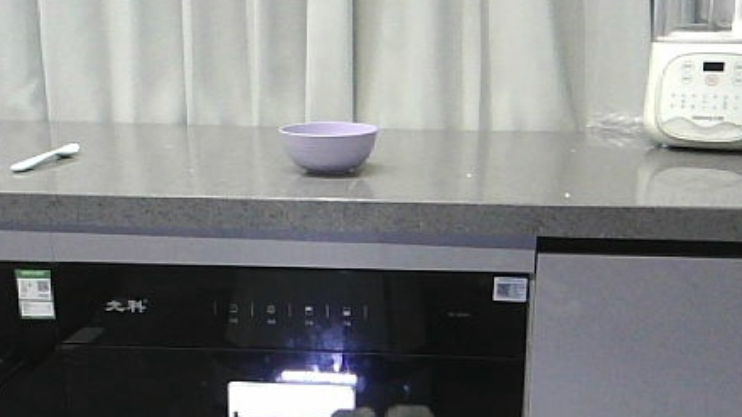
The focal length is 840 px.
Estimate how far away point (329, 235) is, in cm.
100.1
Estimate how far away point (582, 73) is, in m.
1.56
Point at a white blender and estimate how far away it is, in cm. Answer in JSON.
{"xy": [719, 49], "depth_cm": 125.4}
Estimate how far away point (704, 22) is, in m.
1.39
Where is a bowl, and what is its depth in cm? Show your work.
Pixel: (329, 147)
Edge pixels: (285, 147), (371, 147)
Size in pixels = 371 − 285 = 86 px
Actual size ≈ 11.2 cm
Depth = focal length × actual size ÷ size in pixels = 840 × 11.2 ÷ 86 = 109.4 cm
